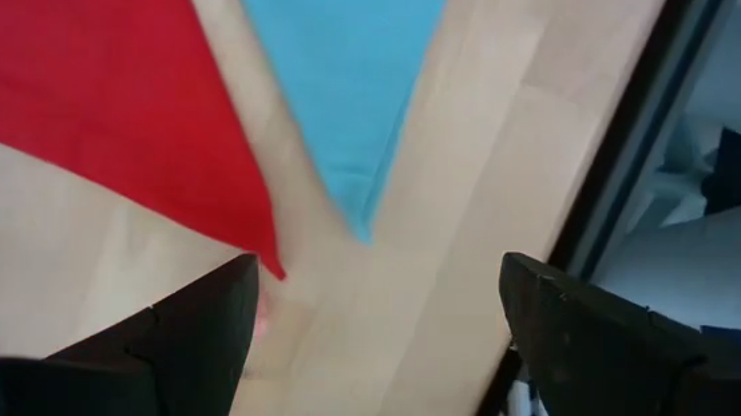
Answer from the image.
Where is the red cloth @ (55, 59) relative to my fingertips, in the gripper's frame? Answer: In the end effector's own frame, reaching the red cloth @ (55, 59) takes a move of 11.0 cm to the left, 4.9 cm up and 6.7 cm forward.
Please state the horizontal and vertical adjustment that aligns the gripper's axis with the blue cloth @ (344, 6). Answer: Go 0.4 cm to the left and 6.8 cm up.
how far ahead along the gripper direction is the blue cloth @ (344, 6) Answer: That'd be 8.8 cm.
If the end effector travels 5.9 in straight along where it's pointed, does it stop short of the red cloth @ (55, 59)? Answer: no
